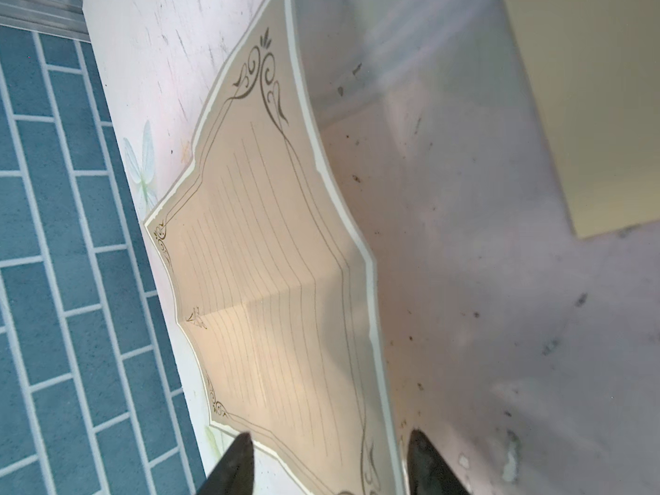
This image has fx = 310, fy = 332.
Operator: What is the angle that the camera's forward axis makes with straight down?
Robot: 48°
